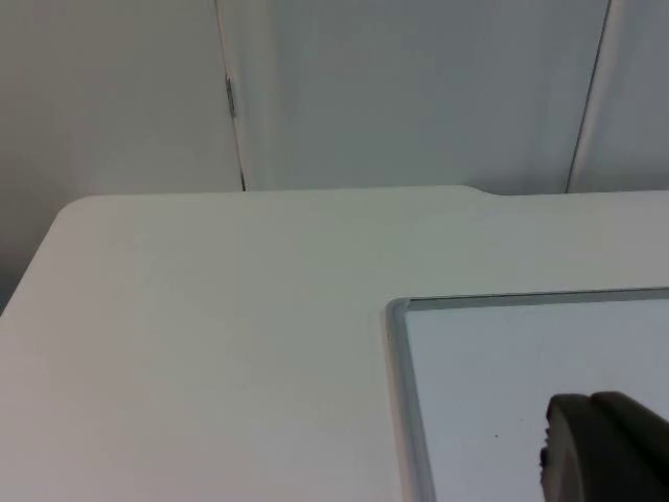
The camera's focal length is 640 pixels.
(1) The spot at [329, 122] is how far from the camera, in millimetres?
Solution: 735 mm
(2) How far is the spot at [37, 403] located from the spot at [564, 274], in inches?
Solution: 19.4 in
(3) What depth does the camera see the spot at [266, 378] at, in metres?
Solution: 0.535 m
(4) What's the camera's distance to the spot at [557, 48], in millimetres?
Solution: 697 mm
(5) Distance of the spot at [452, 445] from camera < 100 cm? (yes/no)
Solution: Yes
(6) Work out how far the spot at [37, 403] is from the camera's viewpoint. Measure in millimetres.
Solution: 514 mm
